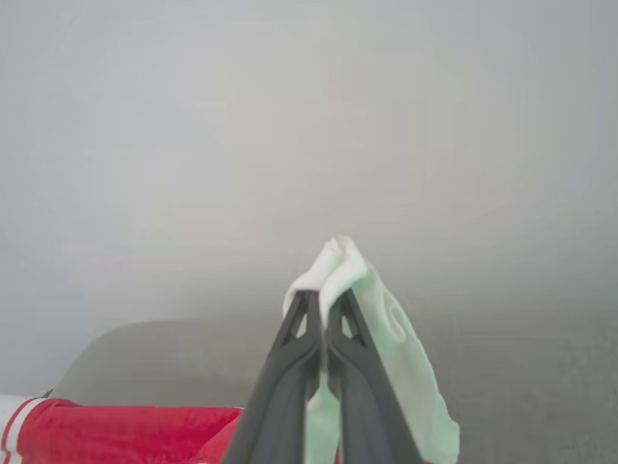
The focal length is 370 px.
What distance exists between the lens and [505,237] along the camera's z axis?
52.1 centimetres

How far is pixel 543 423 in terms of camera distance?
29.9 centimetres

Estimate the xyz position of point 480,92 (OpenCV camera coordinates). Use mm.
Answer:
(186, -152, 388)

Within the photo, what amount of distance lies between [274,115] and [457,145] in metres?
0.224

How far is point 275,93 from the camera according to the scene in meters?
0.423

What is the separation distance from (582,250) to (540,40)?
32.7 centimetres

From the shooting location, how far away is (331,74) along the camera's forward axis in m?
0.399

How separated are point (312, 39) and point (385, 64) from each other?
3.18 inches

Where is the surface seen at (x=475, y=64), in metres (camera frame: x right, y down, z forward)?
(0.172, -0.173, 0.368)

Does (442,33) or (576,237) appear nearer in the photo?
(442,33)

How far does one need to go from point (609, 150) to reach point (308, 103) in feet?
1.167

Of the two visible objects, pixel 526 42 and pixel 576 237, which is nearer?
pixel 526 42

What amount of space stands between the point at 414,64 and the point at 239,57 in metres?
0.189

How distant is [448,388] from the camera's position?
346 millimetres

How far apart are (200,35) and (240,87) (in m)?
0.066

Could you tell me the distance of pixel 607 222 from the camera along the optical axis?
476mm

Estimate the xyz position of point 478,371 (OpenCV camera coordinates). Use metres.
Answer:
(0.164, 0.135, 0.350)

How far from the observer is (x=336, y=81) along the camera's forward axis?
15.92 inches

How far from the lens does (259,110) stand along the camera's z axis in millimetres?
438

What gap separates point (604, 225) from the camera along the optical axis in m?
0.480

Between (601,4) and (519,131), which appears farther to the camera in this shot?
(519,131)
